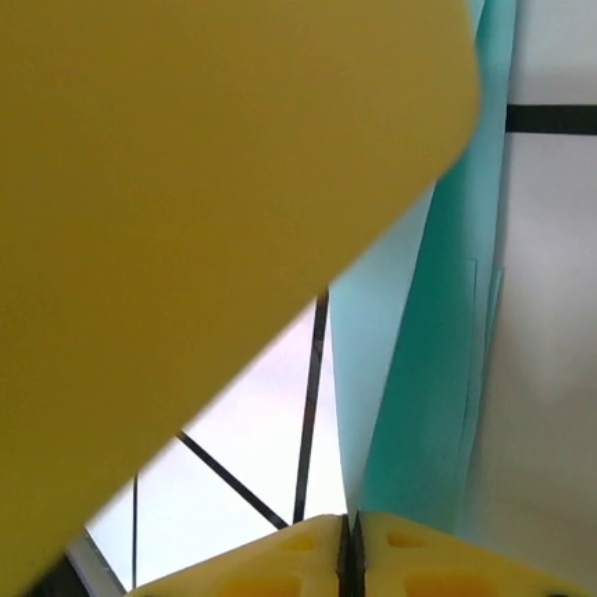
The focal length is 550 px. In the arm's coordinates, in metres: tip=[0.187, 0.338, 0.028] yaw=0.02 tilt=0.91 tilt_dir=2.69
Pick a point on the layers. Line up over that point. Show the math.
Layers: pixel (431, 361)
Going straight down, the gripper lands at: (417, 513)
Offset right in the image ≈ 0.004 m
Offset up in the image ≈ 0.029 m
Image right, in the arm's axes = (cos(yaw), sin(yaw)) = (cos(0.02), sin(0.02)) = (1.000, 0.020)
Image up, in the arm's axes = (-sin(yaw), cos(yaw)) = (-0.020, 1.000)
Move = offset right · image right + offset up · image up = 0.004 · (1.000, 0.020) + 0.029 · (-0.020, 1.000) = (0.003, 0.029) m
Target = tip + move = (0.187, 0.338) + (0.003, 0.029) = (0.190, 0.367) m
Length of the move = √(0.003² + 0.029²) = 0.029 m
Lined up before moving (within 0.02 m)? 0.029 ≥ 0.02, so no
